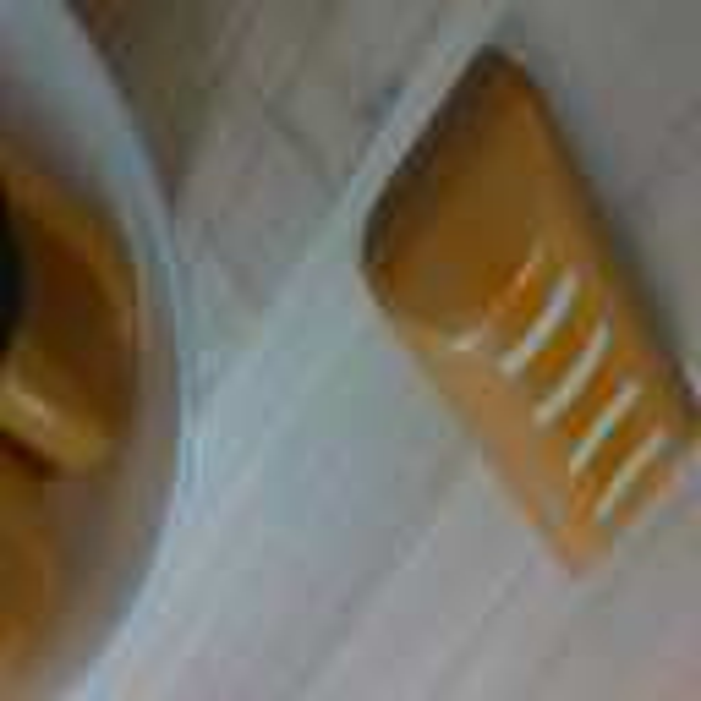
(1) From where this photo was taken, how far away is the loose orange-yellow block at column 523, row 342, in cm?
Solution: 15.6 cm or so.
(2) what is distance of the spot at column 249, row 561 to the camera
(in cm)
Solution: Maybe 18.5 cm.
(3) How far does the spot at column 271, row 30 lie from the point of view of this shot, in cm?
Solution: Its depth is about 14.6 cm.
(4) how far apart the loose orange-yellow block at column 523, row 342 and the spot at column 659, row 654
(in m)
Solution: Close to 0.120 m.
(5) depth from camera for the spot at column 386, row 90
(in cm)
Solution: I'd estimate 15.5 cm.
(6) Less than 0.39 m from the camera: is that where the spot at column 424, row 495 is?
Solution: yes
